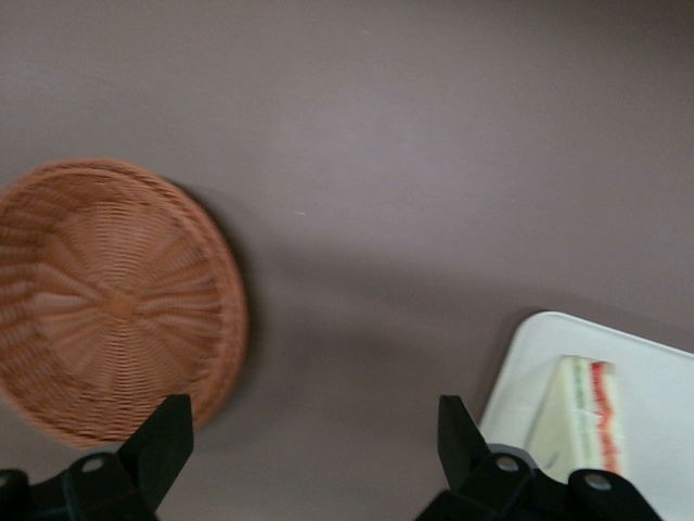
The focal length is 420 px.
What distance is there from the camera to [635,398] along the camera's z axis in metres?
0.420

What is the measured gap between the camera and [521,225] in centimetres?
40.9

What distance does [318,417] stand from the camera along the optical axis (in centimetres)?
45.6

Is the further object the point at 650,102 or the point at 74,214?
the point at 74,214

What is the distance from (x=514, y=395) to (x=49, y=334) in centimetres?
50.4

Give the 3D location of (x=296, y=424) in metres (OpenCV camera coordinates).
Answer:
(-0.058, 0.174, 0.459)

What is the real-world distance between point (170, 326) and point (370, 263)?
223mm

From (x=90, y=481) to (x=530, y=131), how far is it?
0.417 m

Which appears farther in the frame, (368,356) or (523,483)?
(368,356)

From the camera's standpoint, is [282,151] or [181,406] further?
[282,151]

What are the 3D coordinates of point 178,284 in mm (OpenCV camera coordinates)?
(-180, 20, 440)

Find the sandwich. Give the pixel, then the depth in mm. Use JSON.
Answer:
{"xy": [581, 435], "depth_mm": 375}

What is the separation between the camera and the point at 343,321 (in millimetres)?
439

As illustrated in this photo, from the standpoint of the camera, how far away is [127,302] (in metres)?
0.448

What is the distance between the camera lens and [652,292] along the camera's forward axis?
406mm

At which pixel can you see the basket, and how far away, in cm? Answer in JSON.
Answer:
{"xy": [107, 303], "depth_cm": 45.1}

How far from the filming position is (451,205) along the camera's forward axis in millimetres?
412

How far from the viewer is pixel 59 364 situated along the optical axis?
46.3 cm

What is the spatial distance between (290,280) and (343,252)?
6.3 centimetres
